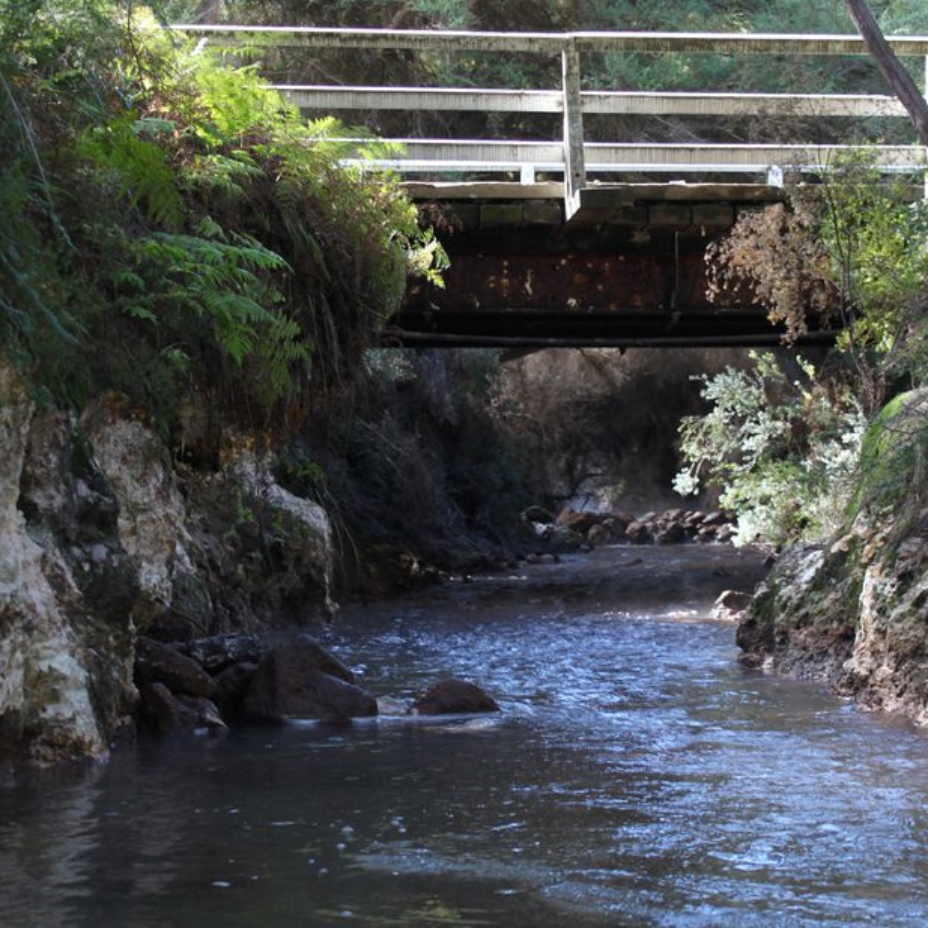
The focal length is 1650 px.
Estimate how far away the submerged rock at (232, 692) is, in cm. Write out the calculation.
Opposite edges: (250, 659), (226, 719)
True span ≈ 38.8 cm
Apparent span = √((250 - 226)² + (719 - 659)²) = 65 px
Distance = focal length · true span / apparent span = 1650 · 38.8 / 65 = 984.9 cm
